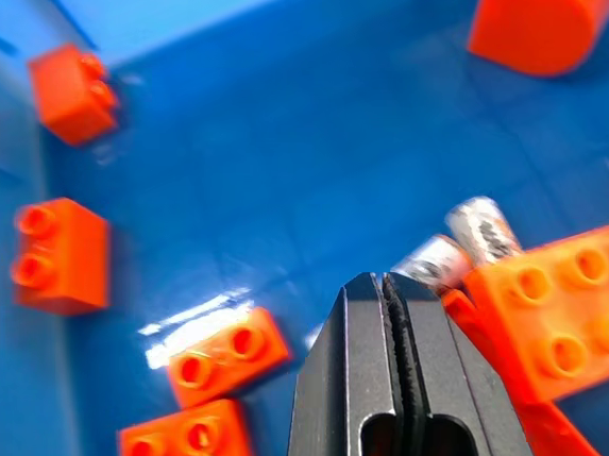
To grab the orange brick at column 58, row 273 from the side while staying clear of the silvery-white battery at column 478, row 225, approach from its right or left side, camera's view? left
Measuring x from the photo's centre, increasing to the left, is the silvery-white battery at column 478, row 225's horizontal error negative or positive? negative
